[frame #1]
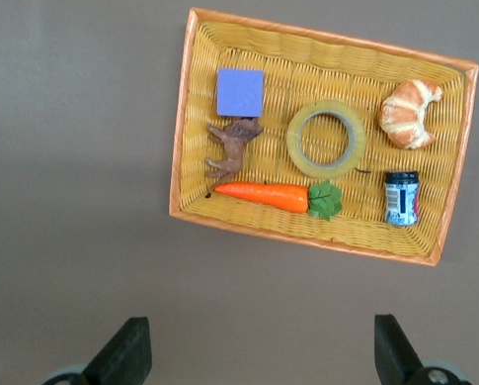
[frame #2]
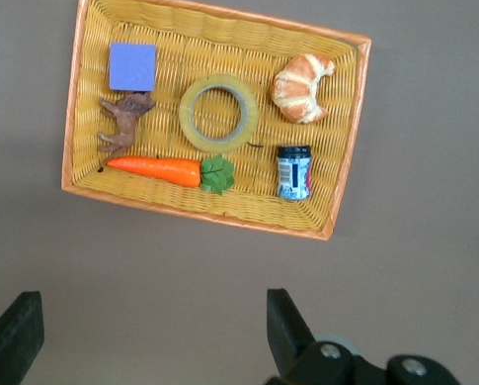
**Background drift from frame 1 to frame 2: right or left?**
left

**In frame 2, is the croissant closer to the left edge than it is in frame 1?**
yes

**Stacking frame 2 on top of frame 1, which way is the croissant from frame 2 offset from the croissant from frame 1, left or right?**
left

